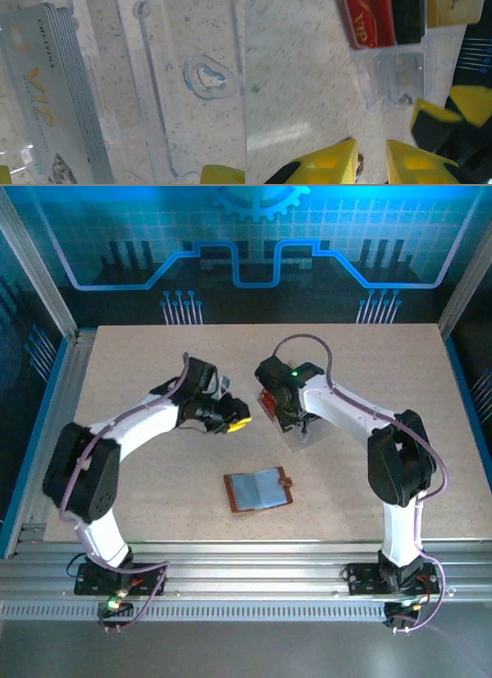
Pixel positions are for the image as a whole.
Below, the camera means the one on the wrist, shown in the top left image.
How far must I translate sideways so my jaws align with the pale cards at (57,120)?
I'd say 1.9 cm to the left.
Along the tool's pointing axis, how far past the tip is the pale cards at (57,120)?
Something like 2.7 cm.
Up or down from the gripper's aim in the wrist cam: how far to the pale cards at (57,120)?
Move 0.3 cm up.
